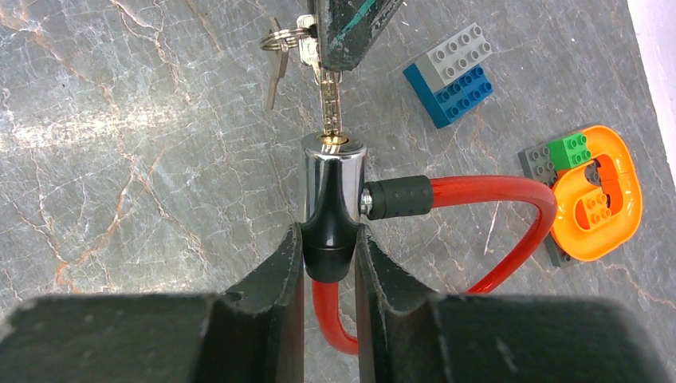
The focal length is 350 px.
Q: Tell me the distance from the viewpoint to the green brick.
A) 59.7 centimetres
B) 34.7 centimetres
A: B
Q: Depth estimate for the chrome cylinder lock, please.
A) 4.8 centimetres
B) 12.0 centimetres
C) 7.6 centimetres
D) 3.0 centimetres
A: B
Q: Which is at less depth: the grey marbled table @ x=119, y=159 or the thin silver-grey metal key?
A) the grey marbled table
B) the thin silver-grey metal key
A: B
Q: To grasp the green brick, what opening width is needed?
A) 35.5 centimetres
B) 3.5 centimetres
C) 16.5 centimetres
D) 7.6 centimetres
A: B
